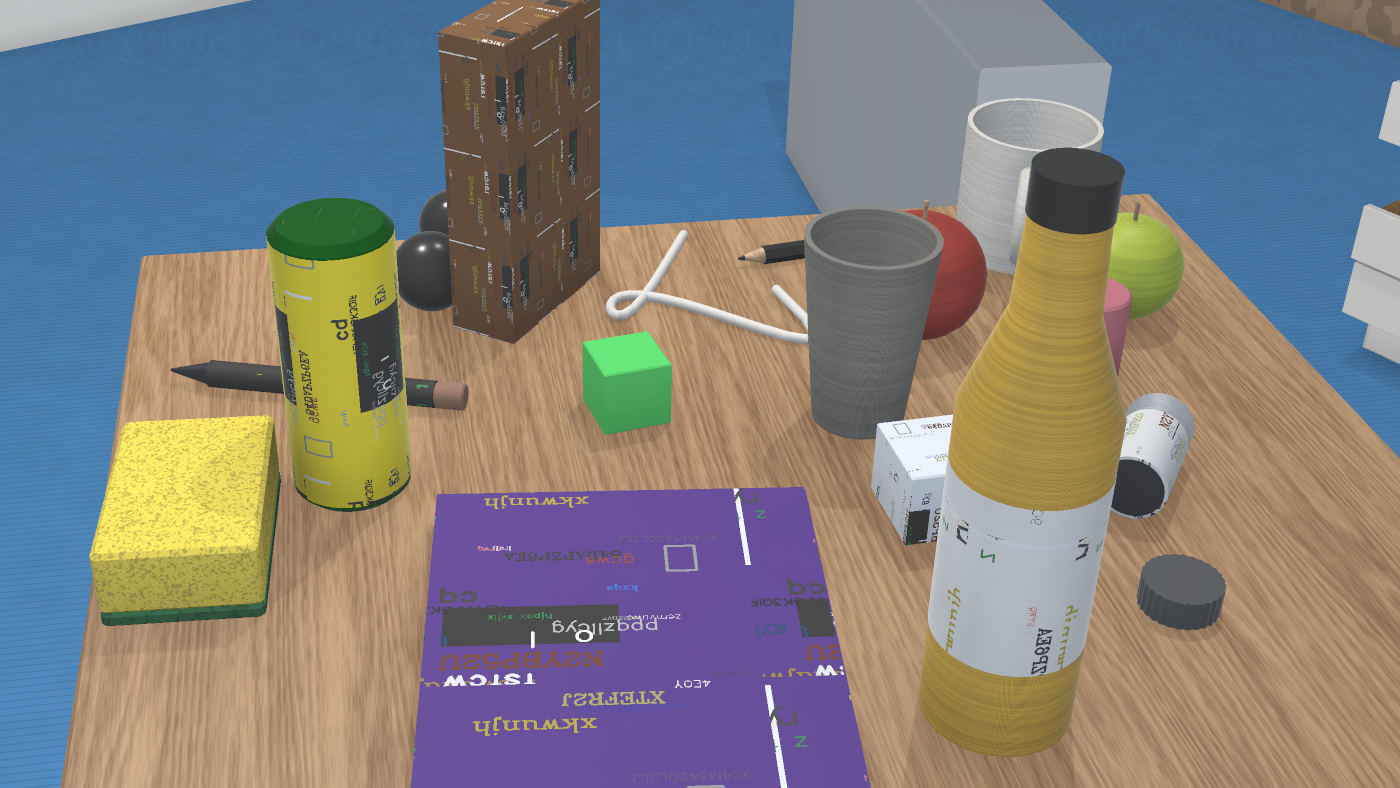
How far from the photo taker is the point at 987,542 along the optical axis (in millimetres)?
619

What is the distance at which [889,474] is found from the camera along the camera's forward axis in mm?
787

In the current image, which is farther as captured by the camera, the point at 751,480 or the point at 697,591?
the point at 751,480

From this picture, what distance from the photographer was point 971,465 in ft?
2.005

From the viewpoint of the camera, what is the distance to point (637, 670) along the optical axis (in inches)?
26.85

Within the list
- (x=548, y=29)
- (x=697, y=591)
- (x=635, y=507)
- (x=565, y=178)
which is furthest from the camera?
(x=565, y=178)

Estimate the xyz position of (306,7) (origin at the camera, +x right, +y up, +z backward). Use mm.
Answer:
(-765, 752, -3407)

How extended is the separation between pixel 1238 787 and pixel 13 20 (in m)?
2.998

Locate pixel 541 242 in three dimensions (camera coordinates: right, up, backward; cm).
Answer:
(-8.3, 7.9, -91.5)

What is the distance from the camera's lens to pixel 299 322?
2.407 ft

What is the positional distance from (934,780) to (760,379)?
0.952 ft

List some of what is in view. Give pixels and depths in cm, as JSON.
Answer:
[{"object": "cube", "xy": [627, 382], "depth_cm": 83.5}, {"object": "sponge", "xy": [188, 521], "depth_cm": 71.7}]

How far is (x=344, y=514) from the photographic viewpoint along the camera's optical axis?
2.577ft

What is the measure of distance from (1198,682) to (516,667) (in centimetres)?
27.3

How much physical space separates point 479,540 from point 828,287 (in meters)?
0.198

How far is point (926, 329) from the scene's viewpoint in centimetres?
90.7

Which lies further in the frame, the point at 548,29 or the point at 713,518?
the point at 548,29

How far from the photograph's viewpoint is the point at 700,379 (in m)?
0.893
